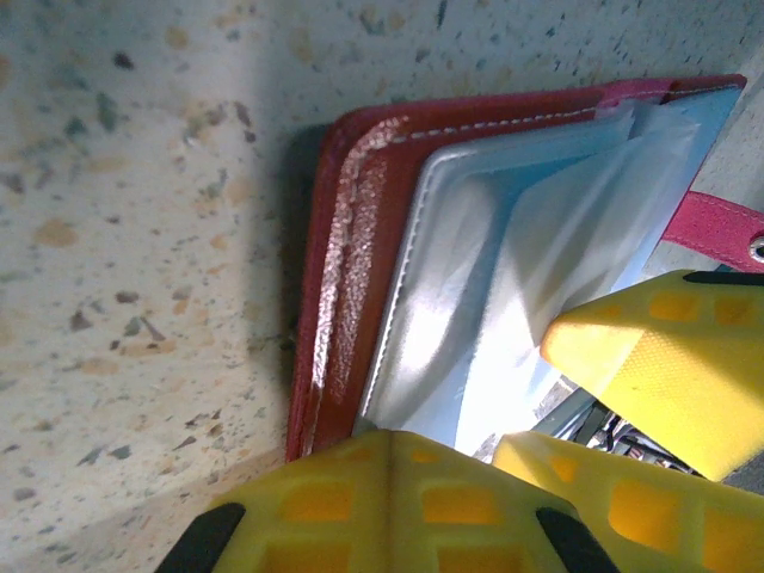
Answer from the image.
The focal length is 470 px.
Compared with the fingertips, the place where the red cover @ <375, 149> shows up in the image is higher.
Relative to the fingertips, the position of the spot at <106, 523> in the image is lower.
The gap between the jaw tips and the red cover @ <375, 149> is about 0.063 m.
